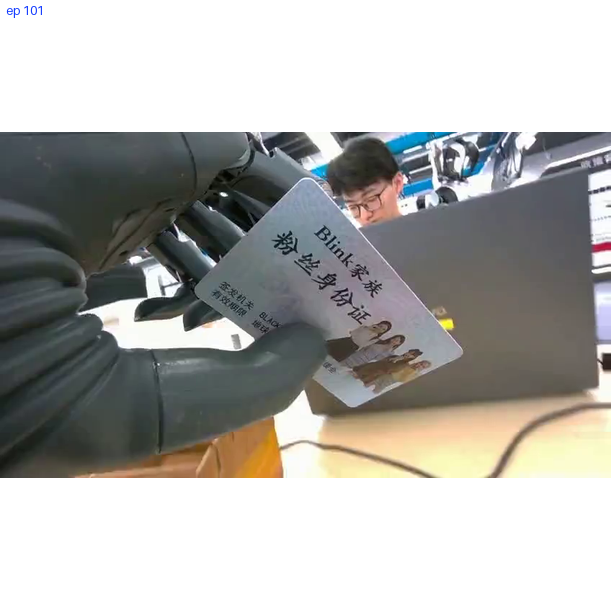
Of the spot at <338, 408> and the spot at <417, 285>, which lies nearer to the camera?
The spot at <417, 285>
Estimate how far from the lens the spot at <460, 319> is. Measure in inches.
Approx. 14.8 in
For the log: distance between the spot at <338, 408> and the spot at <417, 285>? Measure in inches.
Approx. 8.3 in
